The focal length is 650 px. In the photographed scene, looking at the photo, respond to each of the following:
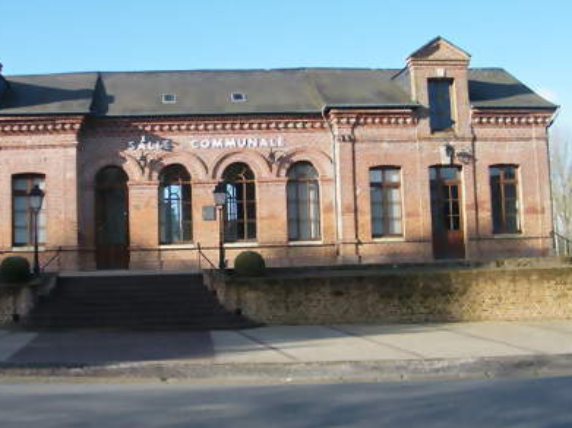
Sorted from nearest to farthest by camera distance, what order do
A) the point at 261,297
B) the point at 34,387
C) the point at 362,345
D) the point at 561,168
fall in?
the point at 34,387 → the point at 362,345 → the point at 261,297 → the point at 561,168

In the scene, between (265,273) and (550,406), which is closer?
(550,406)

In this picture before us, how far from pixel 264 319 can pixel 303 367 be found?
538 centimetres

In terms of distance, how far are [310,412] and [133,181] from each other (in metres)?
16.0

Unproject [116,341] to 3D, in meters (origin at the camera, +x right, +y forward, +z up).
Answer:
(-3.55, 13.27, -2.66)

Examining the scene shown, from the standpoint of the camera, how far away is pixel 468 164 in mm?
23765

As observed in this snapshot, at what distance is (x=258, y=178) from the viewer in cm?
2256

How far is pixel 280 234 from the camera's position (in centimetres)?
2255

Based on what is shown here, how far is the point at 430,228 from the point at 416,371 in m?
13.1

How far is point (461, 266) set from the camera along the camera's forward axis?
2161cm

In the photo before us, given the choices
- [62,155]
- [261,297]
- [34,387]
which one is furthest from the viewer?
[62,155]

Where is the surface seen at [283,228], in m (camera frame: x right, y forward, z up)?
(-0.13, 22.57, -0.51)

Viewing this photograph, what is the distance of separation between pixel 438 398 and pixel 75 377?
568cm

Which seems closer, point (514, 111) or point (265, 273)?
point (265, 273)

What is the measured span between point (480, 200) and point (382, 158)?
3895 mm

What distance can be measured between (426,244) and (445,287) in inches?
262

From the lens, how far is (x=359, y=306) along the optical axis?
16142 mm

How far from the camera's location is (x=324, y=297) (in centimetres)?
1602

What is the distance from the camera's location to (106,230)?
21.9 metres

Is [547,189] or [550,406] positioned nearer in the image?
[550,406]

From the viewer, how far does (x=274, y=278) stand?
17089mm

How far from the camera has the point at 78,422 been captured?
648 cm

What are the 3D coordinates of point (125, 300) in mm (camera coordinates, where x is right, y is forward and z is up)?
(-4201, 16563, -2255)
